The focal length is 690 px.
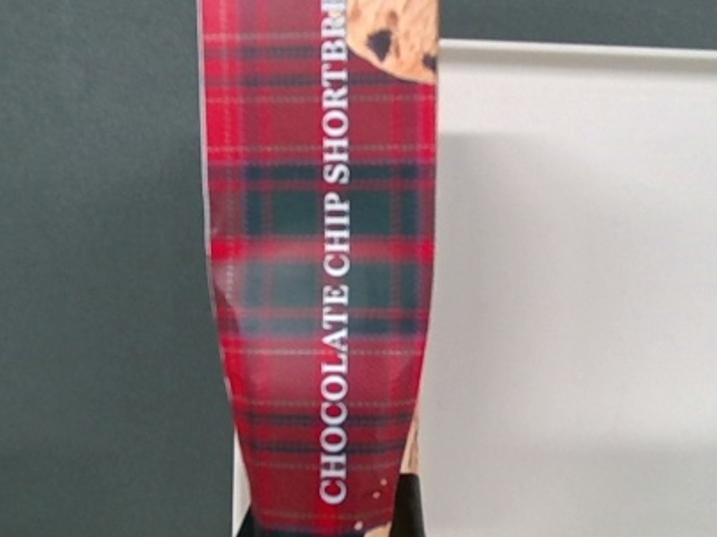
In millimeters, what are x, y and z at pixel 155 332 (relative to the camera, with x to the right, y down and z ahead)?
(-78, 25, 267)

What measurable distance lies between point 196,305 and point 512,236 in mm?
125

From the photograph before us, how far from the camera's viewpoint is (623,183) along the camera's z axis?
26.6 cm

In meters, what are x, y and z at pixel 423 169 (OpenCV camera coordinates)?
(0.009, -0.014, 0.099)

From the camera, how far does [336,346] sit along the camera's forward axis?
102mm

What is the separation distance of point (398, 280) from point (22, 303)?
0.215 m

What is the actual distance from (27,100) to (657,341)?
0.261 m

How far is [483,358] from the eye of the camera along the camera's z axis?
26.7 cm

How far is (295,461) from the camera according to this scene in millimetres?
106

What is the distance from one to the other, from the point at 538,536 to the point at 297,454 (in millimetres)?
200

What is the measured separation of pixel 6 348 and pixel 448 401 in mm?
172

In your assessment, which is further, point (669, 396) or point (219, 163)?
point (669, 396)

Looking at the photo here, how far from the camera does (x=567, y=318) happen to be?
0.267 meters

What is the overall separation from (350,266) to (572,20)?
0.675ft

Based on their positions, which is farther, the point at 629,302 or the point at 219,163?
the point at 629,302

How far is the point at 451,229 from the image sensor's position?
0.266 m

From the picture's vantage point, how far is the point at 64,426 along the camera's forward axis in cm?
27.0

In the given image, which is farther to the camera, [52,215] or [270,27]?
[52,215]

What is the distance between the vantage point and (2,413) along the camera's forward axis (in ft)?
0.885

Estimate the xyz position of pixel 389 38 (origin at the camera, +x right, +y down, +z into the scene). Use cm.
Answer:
(0.4, -3.2, 9.6)

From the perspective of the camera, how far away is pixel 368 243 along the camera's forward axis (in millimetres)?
100
